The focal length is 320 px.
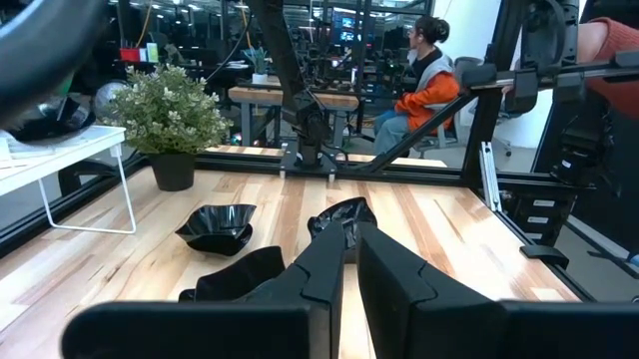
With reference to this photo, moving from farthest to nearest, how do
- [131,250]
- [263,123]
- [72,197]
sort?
[263,123]
[72,197]
[131,250]

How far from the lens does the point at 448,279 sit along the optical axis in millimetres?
67

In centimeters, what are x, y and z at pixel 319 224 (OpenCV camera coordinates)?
(-0.4, 5.8, 44.9)

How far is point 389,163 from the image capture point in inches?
27.79

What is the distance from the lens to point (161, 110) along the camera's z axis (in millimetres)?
518

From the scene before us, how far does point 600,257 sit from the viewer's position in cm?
207.1

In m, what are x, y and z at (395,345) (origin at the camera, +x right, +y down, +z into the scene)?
(0.016, 0.035, 0.069)

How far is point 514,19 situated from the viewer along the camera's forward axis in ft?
1.930

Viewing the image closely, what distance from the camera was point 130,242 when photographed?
0.449 meters

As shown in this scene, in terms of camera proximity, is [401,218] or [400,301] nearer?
[400,301]

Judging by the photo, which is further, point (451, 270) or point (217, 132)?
point (217, 132)

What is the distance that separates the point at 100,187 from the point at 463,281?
616mm

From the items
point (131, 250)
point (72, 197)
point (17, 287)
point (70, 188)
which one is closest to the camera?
point (17, 287)

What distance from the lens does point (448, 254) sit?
47.4 centimetres

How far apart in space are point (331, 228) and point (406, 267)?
0.032 m

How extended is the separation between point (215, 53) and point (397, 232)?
4332mm

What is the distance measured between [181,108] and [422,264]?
538 millimetres

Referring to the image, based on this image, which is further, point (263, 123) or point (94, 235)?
point (263, 123)

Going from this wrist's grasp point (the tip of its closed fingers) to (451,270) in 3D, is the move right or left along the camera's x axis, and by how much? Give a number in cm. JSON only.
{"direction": "right", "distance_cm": 16.7}

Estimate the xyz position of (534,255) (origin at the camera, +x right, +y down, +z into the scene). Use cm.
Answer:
(31.6, 10.8, 47.5)

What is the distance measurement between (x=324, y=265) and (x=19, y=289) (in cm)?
44.7

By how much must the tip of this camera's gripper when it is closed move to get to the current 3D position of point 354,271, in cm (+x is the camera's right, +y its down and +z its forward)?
(3.3, 9.7, 31.3)

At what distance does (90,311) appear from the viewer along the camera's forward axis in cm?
3.5

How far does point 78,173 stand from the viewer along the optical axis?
604 mm

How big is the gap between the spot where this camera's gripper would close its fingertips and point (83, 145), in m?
0.366

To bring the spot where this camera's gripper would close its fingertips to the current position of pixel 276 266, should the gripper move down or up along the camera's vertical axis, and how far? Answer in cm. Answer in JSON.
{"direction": "down", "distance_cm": 5.9}

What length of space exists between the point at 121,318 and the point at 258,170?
2.287 ft
